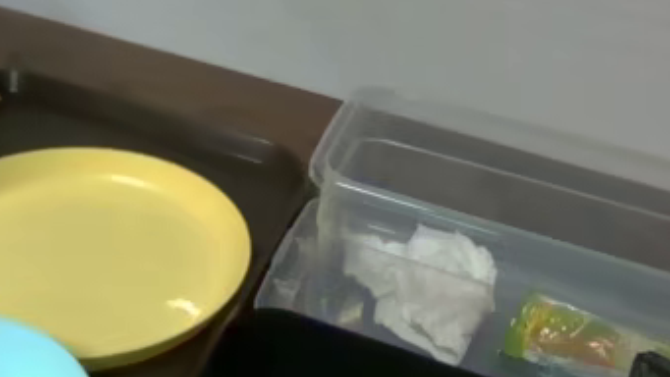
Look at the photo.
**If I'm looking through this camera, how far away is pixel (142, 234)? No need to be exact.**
0.38 m

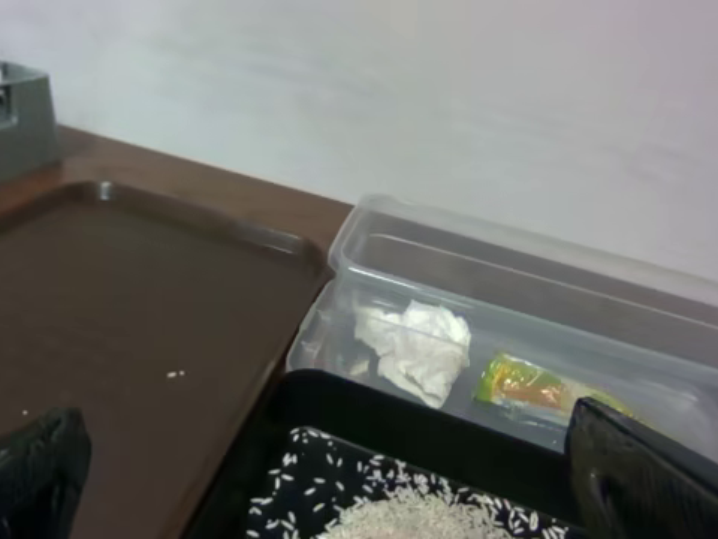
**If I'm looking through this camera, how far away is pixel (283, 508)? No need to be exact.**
0.25 m

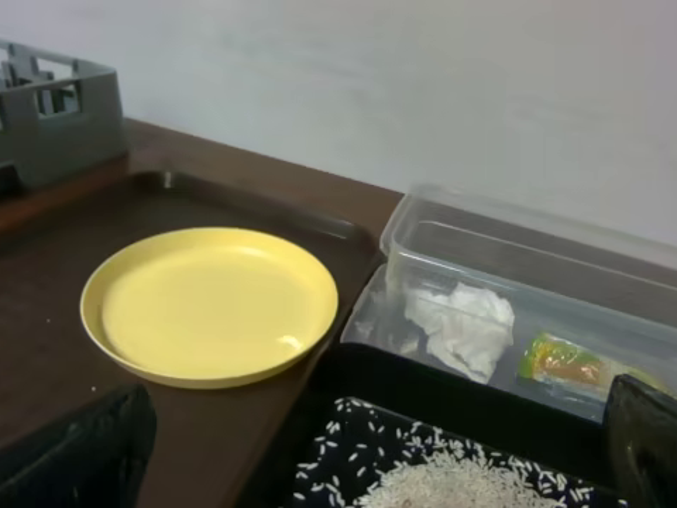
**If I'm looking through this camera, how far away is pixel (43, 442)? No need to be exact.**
0.07 m

